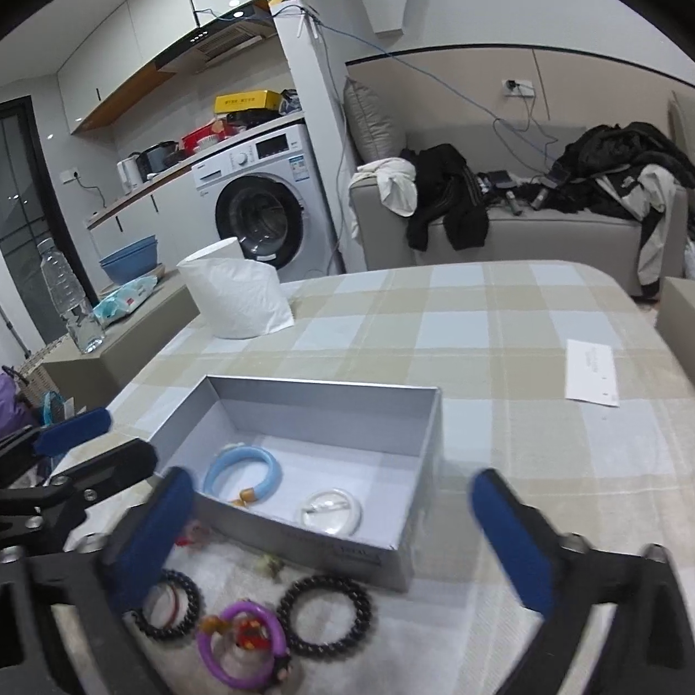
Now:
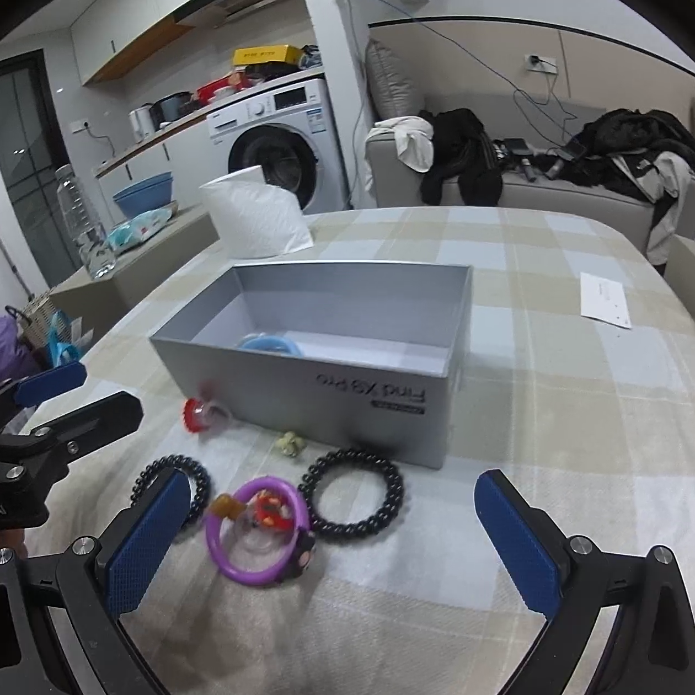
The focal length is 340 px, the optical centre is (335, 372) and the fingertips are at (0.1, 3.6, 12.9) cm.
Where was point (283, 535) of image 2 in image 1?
[263, 653]
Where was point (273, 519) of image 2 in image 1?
[253, 643]
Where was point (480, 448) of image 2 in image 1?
[448, 567]
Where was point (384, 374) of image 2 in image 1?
[338, 539]
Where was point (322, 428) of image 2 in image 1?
[297, 552]
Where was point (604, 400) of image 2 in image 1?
[582, 502]
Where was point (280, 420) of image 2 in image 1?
[258, 544]
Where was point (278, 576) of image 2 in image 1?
[260, 685]
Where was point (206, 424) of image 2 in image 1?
[192, 539]
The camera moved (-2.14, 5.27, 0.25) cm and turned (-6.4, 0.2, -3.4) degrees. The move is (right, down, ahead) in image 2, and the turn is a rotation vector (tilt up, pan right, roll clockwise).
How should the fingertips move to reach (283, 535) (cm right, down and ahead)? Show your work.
Same point in image 1: (263, 653)
Lens distortion: too large to triangulate
Depth ≈ 14.9 cm
Right of the camera ≈ -2.5 cm
Down from the camera ≈ 7.8 cm
Offset = (right, down, depth) − fingertips = (-2.5, 7.8, 14.9) − (0.1, 3.6, 12.9) = (-2.6, 4.2, 2.0) cm
Would closing now pinch that exact spot? no
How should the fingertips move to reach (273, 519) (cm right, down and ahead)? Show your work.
Same point in image 1: (253, 643)
Lens distortion: too large to triangulate
Depth ≈ 13.8 cm
Right of the camera ≈ -2.7 cm
Down from the camera ≈ 6.5 cm
Offset = (right, down, depth) − fingertips = (-2.7, 6.5, 13.8) − (0.1, 3.6, 12.9) = (-2.8, 2.9, 0.9) cm
Would closing now pinch that exact spot? no
